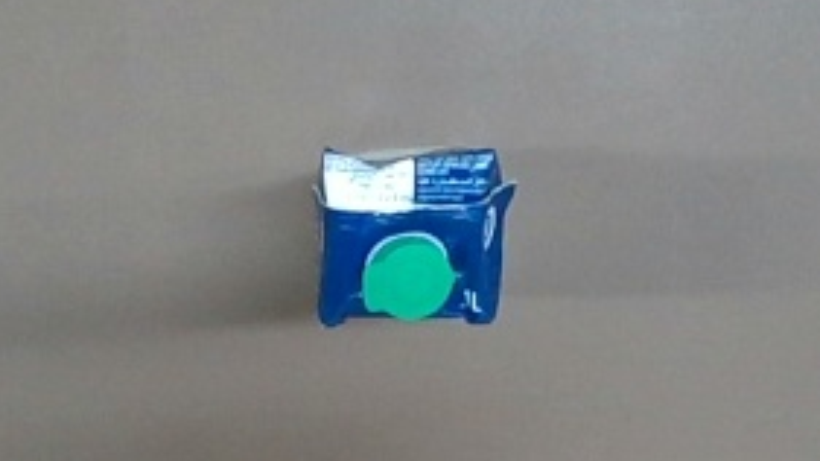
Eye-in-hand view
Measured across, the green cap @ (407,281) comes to 3.4cm.
